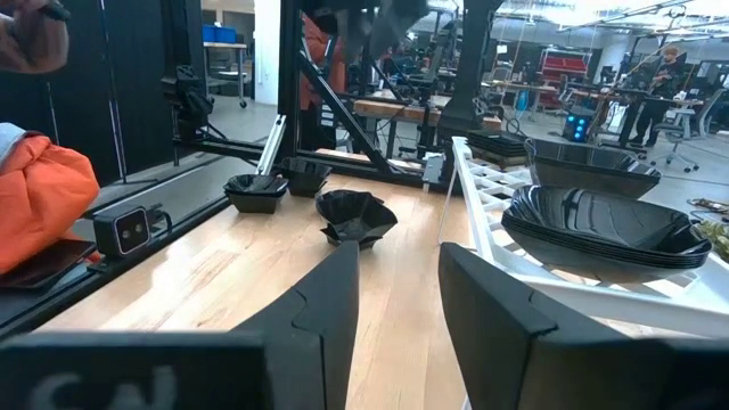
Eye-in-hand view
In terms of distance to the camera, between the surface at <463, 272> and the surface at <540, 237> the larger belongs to the surface at <540, 237>.
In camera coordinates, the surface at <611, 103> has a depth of four hundred eight centimetres.
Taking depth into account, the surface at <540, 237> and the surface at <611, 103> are four hundred eighty-six centimetres apart.
